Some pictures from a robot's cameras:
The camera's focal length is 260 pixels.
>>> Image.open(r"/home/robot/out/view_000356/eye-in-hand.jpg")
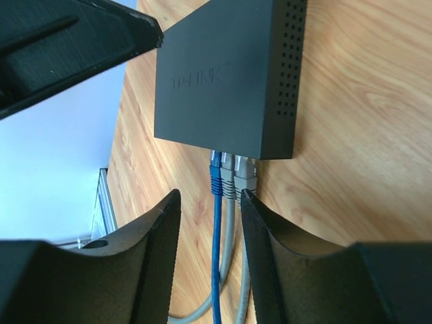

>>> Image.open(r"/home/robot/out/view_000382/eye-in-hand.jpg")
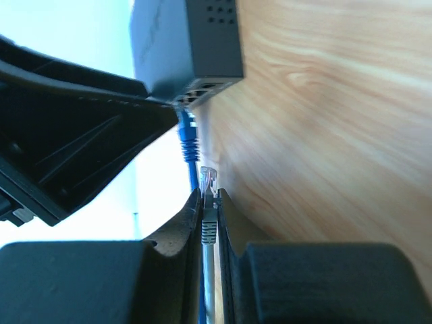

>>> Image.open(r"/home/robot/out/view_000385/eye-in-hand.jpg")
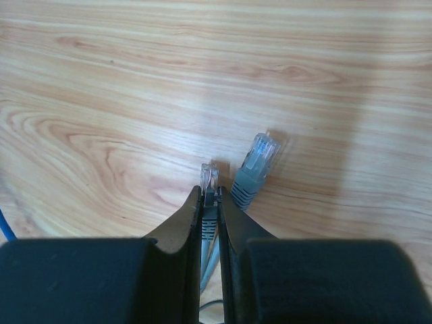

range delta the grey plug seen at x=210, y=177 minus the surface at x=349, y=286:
4.5 inches
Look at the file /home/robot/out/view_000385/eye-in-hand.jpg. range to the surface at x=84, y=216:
8.2 inches
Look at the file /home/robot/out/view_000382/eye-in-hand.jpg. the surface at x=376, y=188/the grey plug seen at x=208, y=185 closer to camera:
the surface at x=376, y=188
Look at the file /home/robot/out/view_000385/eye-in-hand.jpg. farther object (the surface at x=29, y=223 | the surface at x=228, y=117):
the surface at x=29, y=223
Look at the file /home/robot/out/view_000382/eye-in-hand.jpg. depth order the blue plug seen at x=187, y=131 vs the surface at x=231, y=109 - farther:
the blue plug seen at x=187, y=131
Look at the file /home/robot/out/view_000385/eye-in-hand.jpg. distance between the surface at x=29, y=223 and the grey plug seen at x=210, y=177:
8.0 inches
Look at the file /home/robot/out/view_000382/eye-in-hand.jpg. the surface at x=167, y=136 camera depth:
10.4 inches
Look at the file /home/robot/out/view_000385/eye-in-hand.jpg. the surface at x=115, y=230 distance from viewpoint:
7.7 inches
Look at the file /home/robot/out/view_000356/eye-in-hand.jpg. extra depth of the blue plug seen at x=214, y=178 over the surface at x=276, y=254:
4.8 inches
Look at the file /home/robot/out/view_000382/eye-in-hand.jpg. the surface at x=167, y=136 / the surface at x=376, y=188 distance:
8.6 inches
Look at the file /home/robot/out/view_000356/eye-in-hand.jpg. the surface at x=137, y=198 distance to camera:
15.9 inches
